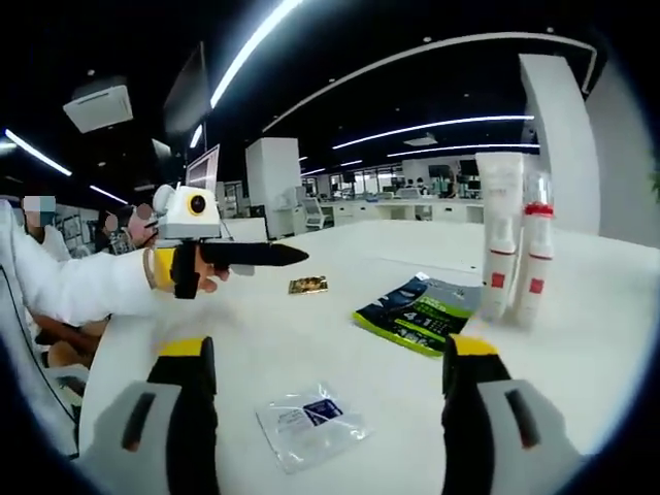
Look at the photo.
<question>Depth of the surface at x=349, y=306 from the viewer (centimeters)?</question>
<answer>around 27.9 centimeters</answer>
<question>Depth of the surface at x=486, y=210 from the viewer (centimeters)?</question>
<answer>around 19.6 centimeters</answer>
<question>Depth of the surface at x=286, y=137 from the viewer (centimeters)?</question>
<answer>around 459.4 centimeters</answer>
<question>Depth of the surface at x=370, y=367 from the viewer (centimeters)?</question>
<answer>around 16.5 centimeters</answer>
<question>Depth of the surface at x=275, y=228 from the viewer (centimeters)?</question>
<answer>around 450.2 centimeters</answer>
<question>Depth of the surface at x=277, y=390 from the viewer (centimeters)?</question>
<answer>around 14.6 centimeters</answer>
